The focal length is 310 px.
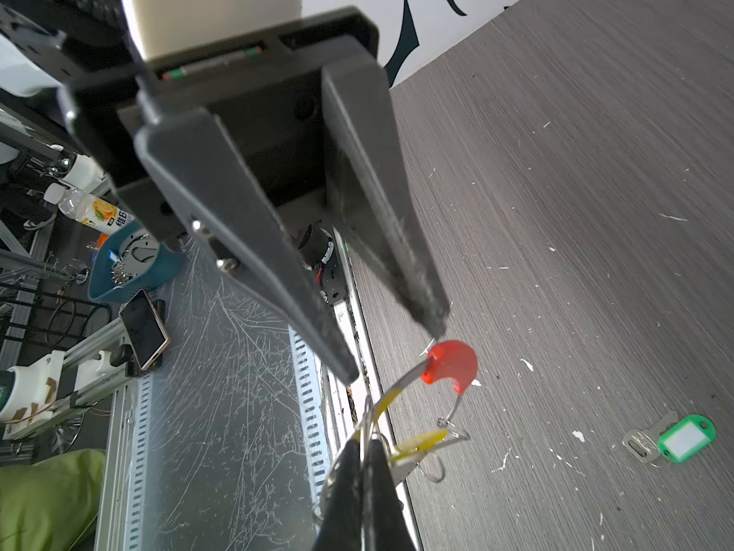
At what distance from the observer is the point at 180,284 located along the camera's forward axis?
0.661 meters

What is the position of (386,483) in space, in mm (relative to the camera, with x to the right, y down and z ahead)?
(5, 46, 73)

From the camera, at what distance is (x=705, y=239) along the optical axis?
31.9 cm

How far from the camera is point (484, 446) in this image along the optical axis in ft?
1.114

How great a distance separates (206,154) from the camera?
7.9 cm

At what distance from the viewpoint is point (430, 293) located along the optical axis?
0.085 meters

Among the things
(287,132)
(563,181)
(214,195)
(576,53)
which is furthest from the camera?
(576,53)

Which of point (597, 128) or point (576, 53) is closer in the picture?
point (597, 128)

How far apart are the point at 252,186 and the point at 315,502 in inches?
16.88

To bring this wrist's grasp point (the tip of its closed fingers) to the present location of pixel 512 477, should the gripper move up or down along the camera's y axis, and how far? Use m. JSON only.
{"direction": "down", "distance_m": 0.146}

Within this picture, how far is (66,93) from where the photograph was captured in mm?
83

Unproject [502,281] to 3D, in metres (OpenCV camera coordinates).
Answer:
(0.170, 0.007, 0.390)

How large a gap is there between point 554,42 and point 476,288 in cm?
38.0

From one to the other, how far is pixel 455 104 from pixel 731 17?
1.053 ft

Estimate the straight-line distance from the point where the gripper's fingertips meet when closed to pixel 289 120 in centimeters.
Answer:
10.2

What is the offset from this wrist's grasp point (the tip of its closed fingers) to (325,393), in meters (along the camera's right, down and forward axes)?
(-0.057, 0.106, 0.343)

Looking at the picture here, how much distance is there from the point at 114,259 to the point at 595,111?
38.77 inches

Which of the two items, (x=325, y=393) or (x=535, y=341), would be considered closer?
(x=535, y=341)

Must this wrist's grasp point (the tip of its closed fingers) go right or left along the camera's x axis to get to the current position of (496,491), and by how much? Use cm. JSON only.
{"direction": "right", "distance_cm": 13.8}

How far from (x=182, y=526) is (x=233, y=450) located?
13.1 centimetres

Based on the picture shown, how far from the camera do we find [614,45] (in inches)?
16.95

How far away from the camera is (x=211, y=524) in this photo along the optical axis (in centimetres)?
44.1

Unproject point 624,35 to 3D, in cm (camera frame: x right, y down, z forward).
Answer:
(35.1, -30.7, 43.0)

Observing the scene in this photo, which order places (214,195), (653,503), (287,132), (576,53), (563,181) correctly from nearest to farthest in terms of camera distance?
(214,195) → (287,132) → (653,503) → (563,181) → (576,53)

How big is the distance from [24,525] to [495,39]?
4.128 ft

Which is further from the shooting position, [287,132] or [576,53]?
[576,53]

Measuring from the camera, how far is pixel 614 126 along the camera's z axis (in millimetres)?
395
